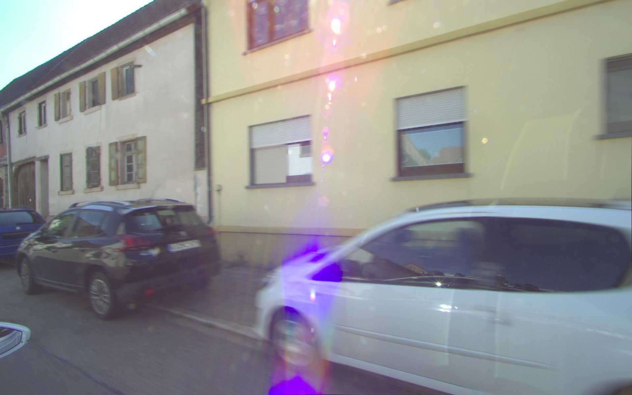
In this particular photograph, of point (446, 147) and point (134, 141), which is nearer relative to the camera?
point (446, 147)

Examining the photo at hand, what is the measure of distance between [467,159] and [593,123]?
1.62 meters

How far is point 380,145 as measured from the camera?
5925 millimetres

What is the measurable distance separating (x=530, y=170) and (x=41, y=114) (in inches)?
717

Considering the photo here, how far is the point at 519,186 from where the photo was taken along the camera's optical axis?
4798 mm

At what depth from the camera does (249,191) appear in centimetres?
766

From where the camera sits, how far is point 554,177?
4.60 m

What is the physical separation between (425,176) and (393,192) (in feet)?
2.05

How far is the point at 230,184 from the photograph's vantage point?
797 centimetres

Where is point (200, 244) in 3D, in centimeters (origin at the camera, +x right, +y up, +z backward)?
(-174, -59, -486)

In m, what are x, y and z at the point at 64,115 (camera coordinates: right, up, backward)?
(-10.17, 3.41, -13.04)

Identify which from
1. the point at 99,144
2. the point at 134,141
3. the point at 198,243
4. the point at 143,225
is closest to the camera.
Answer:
the point at 143,225

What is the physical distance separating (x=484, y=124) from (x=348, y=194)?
2.57 meters

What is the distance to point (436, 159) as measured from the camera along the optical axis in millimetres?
5634

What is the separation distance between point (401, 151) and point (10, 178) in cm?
1967

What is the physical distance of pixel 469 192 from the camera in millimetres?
5174

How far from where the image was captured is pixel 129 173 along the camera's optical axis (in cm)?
1098

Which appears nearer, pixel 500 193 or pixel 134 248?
pixel 134 248

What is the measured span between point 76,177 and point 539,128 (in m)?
14.7

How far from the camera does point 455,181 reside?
5.28 meters

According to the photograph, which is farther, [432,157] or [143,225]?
[432,157]

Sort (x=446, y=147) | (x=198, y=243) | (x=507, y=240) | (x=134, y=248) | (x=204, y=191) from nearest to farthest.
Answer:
(x=507, y=240)
(x=134, y=248)
(x=198, y=243)
(x=446, y=147)
(x=204, y=191)

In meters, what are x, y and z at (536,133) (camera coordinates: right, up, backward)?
(3.19, 0.97, -4.69)
